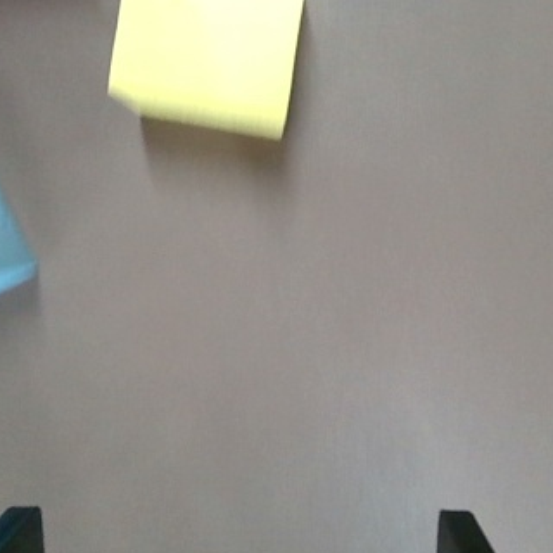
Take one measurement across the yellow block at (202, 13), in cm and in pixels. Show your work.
True span ≈ 6.0 cm
Opposite edges: (119, 1), (300, 28)
Span in pixels = √((300 - 119)² + (28 - 1)²) = 183 px
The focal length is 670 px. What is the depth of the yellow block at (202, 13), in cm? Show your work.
Distance = focal length × true span / span in pixels = 670 × 6.0 / 183 = 22.0 cm
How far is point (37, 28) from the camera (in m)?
0.275
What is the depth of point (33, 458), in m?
0.298
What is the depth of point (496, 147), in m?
0.285
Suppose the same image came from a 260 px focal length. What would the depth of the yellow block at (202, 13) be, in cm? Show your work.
Distance = focal length × true span / span in pixels = 260 × 6.0 / 183 = 8.5 cm
